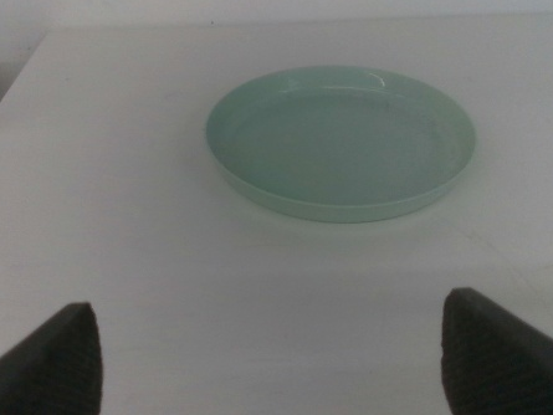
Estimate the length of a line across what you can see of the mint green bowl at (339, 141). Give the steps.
True size ≈ 18.4 cm
Edges: (209, 144), (474, 144)
Size in the image = 474 − 209 = 265 px
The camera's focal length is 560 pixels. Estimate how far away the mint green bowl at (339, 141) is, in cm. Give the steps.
Distance from the camera = focal length × true size / size in the image = 560 × 18.4 / 265 = 38.9 cm
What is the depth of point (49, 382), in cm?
9.3
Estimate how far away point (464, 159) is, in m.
0.378
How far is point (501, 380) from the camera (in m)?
0.094
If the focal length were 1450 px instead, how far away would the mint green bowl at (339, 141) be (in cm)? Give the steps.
Distance from the camera = focal length × true size / size in the image = 1450 × 18.4 / 265 = 100.7 cm
